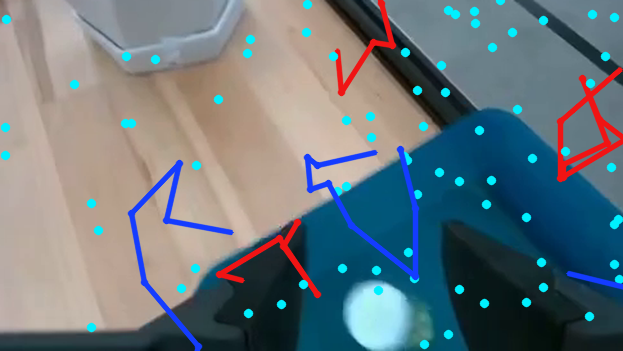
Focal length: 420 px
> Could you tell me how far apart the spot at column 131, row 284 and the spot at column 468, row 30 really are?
~151.9cm.
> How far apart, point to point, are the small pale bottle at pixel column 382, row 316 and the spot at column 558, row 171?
~11.9cm.
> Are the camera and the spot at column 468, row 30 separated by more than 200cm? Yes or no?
No.
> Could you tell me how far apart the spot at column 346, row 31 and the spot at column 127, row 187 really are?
~20.9cm.
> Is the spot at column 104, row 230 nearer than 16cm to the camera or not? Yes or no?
No.
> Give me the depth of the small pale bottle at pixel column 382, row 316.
~22.6cm.
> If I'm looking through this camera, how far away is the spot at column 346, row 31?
~35.0cm.
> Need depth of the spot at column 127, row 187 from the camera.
~28.1cm.
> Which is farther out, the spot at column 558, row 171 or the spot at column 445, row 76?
The spot at column 445, row 76.
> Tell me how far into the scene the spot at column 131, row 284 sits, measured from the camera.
~24.8cm.
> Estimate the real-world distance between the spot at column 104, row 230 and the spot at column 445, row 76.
~24.8cm.
